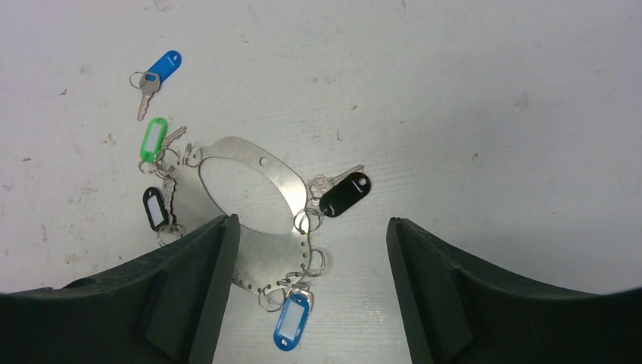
Imagine showing someone this image flipped left-to-right; which object would they see farther right, the black tag at pixel (350, 189) or the green tag at pixel (157, 128)? The green tag
To push the green tag at pixel (157, 128) away from the gripper, which side of it should your hand go on, right or left, as seen from the camera? Right
If the frame were rotated by two half-turns, where would the black tag at pixel (350, 189) sit relative to the blue tag at pixel (168, 64), right or left? Right
